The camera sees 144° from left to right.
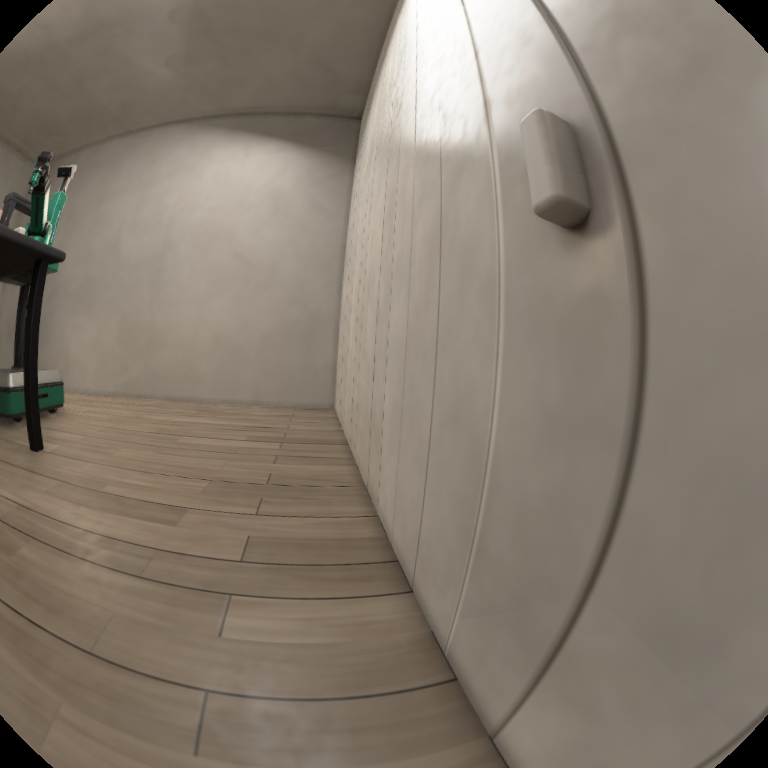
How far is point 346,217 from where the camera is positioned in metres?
2.121

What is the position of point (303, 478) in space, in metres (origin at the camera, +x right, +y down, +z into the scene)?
(-0.239, 0.281, 0.858)

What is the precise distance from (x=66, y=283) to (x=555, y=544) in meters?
3.458

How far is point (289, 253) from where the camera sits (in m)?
2.055

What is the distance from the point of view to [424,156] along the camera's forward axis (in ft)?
1.433

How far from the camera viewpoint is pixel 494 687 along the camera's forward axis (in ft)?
0.551

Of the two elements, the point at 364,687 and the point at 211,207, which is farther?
the point at 211,207

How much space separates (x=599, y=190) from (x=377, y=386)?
644 mm

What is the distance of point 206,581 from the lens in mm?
354

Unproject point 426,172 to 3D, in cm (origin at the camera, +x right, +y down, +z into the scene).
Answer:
(7.2, -35.8, 42.8)

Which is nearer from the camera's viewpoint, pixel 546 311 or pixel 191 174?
pixel 546 311

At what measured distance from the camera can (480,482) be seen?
0.862 feet

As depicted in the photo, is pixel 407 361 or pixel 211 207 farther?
pixel 211 207

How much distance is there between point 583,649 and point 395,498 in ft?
1.460

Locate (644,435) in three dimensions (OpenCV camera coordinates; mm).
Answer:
(127, 25, 109)

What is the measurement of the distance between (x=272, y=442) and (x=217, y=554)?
0.792 metres

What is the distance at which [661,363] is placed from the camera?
0.101 m

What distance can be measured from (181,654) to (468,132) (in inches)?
28.61

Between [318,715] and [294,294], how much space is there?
2236mm

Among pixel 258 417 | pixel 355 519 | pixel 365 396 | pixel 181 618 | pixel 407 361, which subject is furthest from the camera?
pixel 258 417

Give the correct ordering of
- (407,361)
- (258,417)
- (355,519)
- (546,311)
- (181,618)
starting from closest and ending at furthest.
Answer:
(546,311)
(181,618)
(407,361)
(355,519)
(258,417)

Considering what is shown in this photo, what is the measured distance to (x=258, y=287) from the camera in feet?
6.654

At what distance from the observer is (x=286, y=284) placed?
2072 millimetres
